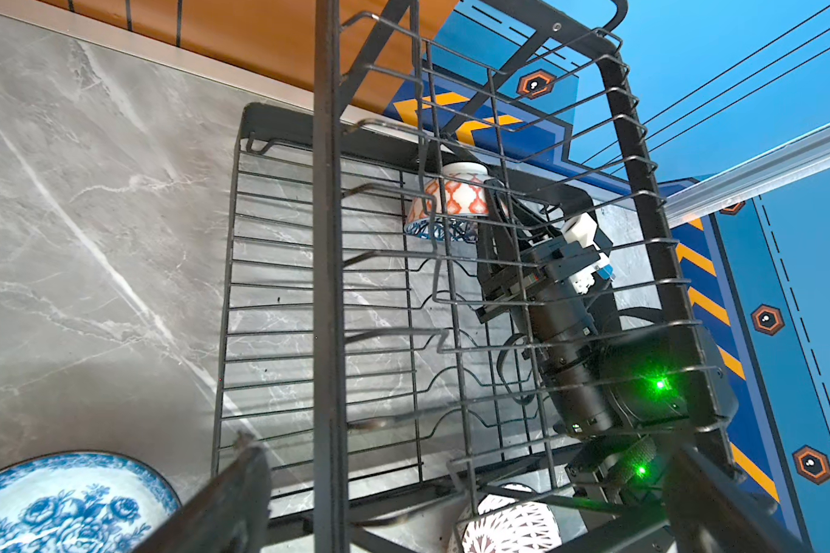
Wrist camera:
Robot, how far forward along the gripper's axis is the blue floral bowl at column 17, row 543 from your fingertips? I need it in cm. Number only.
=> 7.2
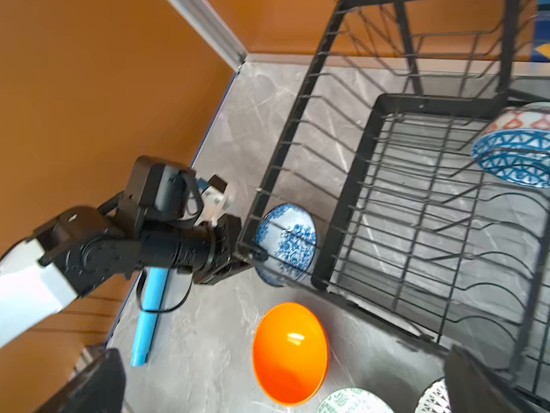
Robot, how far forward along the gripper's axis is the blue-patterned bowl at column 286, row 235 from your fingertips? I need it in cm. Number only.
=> 36.7
